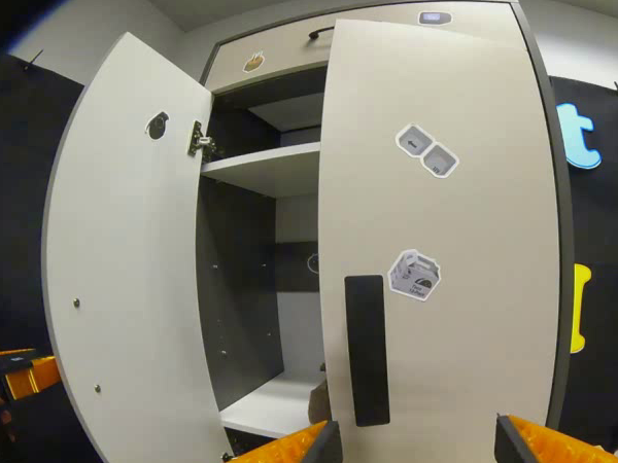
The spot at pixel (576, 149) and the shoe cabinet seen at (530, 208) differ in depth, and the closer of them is the shoe cabinet seen at (530, 208).
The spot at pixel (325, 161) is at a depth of 0.358 meters.
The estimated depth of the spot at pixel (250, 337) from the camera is 0.612 meters.
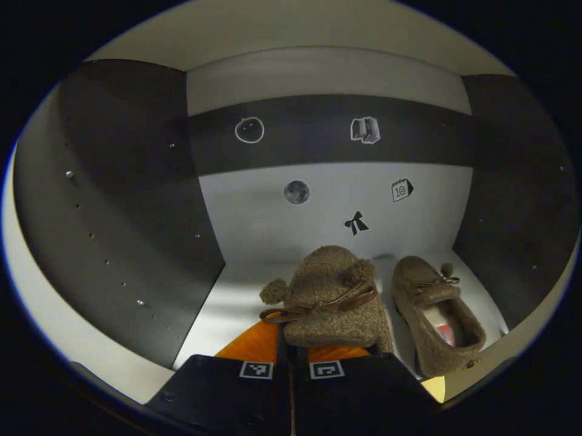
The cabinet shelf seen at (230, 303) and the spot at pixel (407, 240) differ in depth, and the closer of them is the cabinet shelf seen at (230, 303).
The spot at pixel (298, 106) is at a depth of 0.233 meters.
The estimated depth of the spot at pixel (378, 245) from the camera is 0.331 meters.
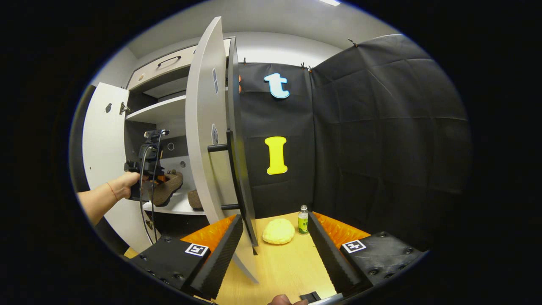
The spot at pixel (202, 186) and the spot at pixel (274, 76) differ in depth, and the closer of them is the spot at pixel (202, 186).
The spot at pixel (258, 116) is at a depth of 1.027 meters.
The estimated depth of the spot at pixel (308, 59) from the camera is 1.114 meters.
